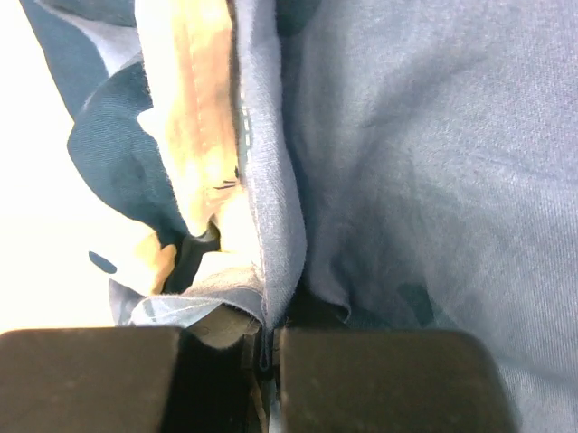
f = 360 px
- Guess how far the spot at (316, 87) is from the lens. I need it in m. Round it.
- Close to 0.14 m.
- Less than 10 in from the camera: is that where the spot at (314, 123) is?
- Yes.
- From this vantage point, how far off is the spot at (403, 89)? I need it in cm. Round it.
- Roughly 13 cm from the viewpoint.
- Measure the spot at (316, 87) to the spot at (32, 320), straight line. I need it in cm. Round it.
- Somewhere around 45 cm.
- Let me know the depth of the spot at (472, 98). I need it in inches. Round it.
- It's about 5 in away.
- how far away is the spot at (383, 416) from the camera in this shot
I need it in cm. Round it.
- Approximately 3 cm.
